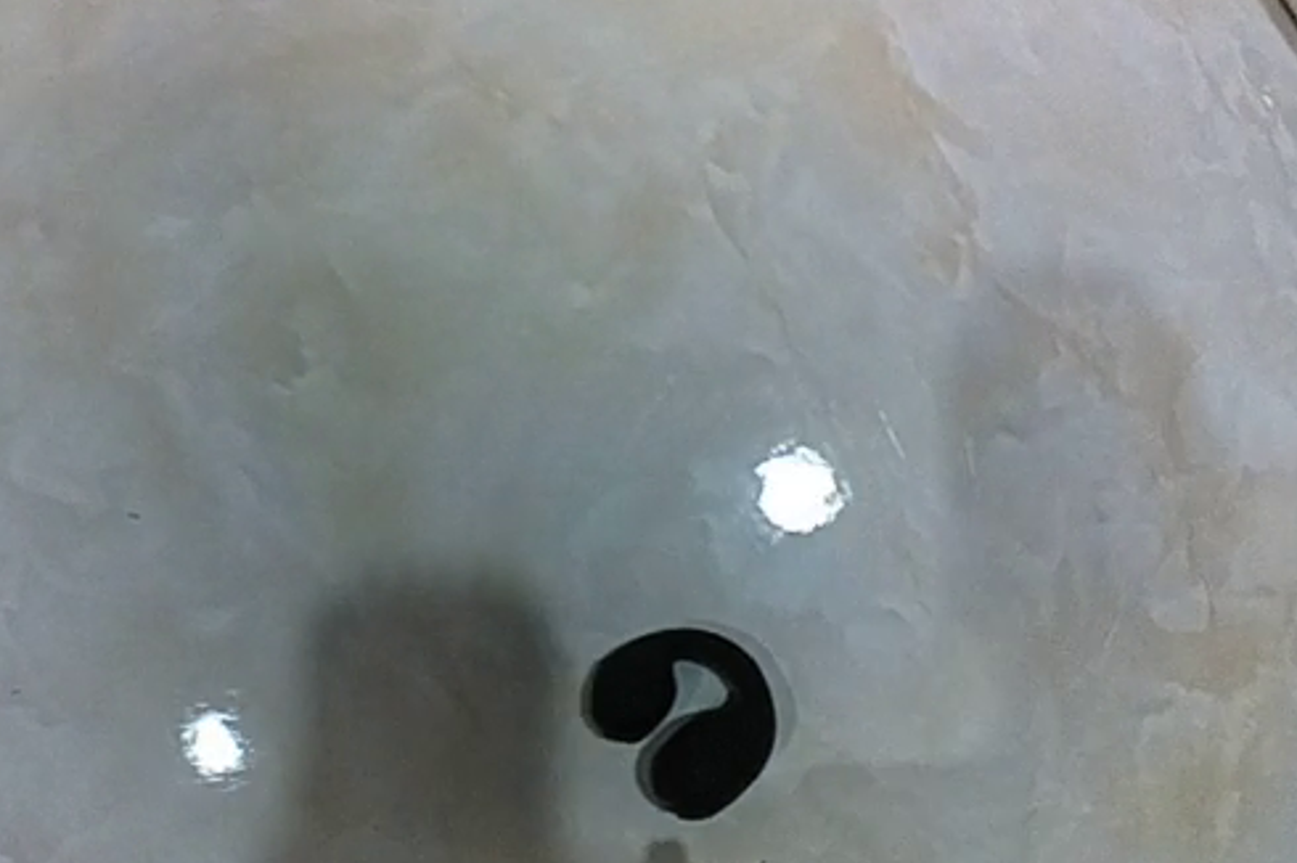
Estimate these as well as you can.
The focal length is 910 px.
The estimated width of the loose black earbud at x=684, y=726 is 0.021 m.
